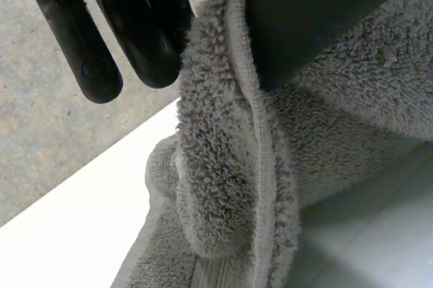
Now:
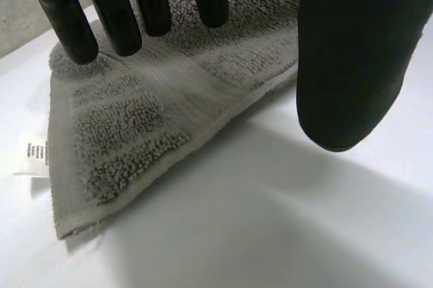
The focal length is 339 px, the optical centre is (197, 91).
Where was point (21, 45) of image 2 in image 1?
[121, 137]
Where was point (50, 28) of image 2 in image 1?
[145, 120]
